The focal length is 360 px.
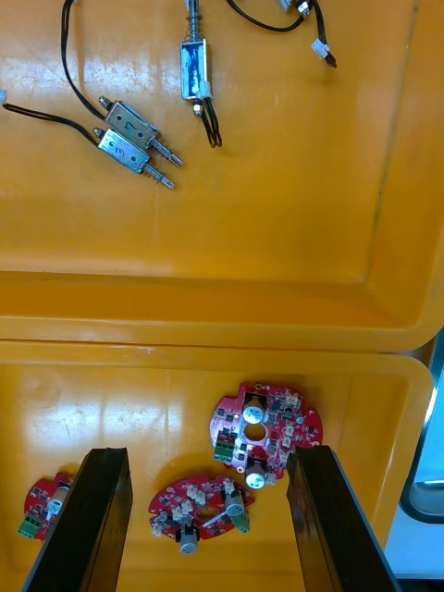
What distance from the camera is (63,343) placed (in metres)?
0.207

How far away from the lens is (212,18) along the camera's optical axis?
21.1cm

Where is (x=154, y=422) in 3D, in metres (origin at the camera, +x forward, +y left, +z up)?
(0.303, 0.049, -0.113)

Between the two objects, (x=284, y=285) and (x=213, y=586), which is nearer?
(x=284, y=285)

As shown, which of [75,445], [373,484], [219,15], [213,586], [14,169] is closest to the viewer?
[219,15]

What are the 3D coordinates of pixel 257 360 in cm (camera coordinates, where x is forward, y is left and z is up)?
(21.2, -2.6, -4.3)

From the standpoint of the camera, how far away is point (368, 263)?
26.1 centimetres

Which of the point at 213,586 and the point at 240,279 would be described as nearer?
the point at 240,279

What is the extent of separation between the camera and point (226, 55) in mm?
218

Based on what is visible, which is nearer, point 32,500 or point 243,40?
point 243,40

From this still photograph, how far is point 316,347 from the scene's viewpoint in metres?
0.211

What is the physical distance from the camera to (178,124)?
230 mm

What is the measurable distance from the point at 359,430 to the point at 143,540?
23.5cm

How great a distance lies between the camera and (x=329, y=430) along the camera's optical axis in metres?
0.309

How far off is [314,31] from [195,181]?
11.3 cm

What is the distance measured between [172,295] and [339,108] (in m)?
0.160

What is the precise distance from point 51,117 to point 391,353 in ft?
0.832

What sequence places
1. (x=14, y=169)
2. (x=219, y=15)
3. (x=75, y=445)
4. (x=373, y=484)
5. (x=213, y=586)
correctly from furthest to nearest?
(x=213, y=586) > (x=75, y=445) > (x=373, y=484) > (x=14, y=169) > (x=219, y=15)

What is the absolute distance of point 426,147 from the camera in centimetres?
20.2

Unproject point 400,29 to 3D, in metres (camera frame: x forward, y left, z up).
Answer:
(0.215, -0.112, 0.154)

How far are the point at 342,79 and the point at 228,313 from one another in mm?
161

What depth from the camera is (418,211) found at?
0.683 feet

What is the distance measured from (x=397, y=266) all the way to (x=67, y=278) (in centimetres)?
22.0
